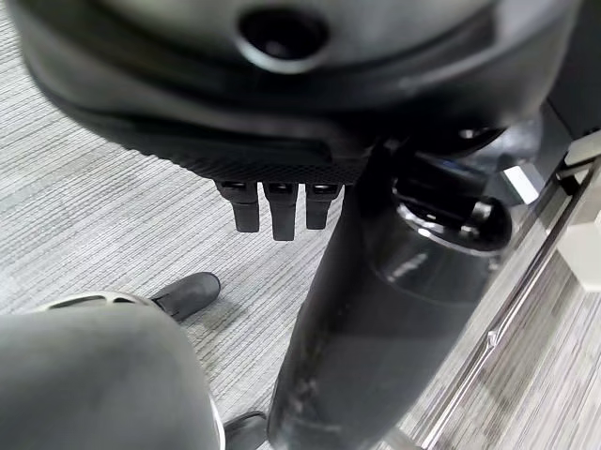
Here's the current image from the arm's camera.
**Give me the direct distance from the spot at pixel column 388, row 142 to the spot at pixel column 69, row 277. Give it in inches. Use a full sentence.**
The estimated distance from the spot at pixel column 69, row 277 to the spot at pixel column 388, row 142 is 25.4in.

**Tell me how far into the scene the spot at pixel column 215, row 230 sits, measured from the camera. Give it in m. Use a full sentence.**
The camera is separated from the spot at pixel column 215, row 230 by 0.598m.

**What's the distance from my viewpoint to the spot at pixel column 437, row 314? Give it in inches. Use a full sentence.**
The estimated depth of the spot at pixel column 437, row 314 from the camera is 2.7in.

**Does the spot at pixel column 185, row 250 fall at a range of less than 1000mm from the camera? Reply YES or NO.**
YES.

